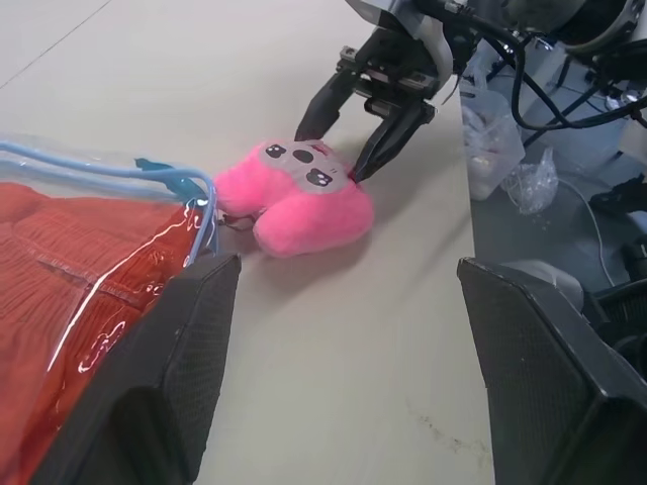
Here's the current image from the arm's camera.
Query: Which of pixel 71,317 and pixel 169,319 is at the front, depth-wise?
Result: pixel 169,319
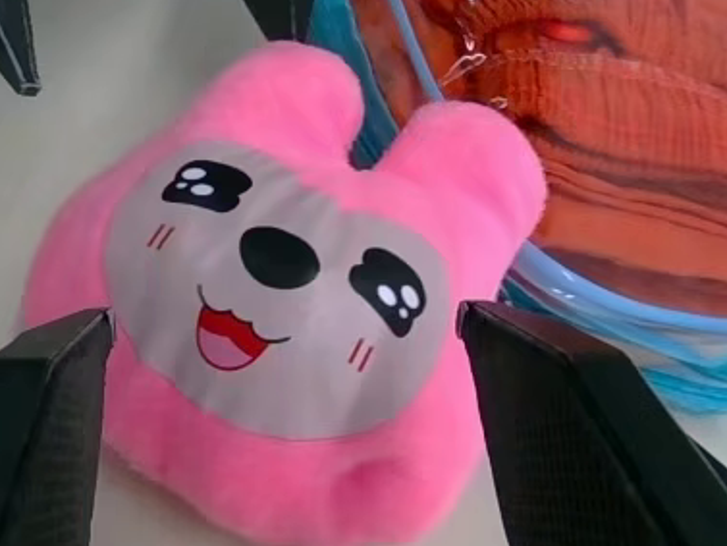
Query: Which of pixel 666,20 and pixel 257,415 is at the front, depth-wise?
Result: pixel 257,415
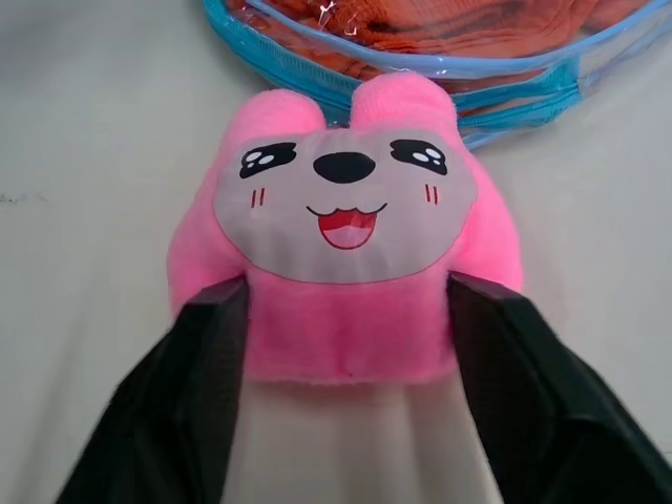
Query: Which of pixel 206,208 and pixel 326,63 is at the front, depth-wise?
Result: pixel 206,208
